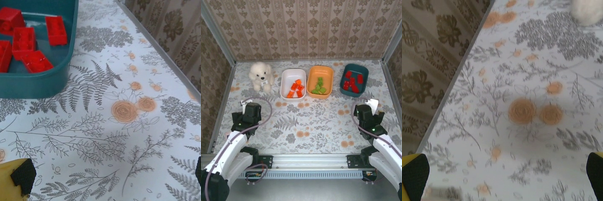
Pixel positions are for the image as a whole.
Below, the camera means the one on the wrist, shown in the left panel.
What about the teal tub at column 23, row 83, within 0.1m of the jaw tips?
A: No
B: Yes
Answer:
A: No
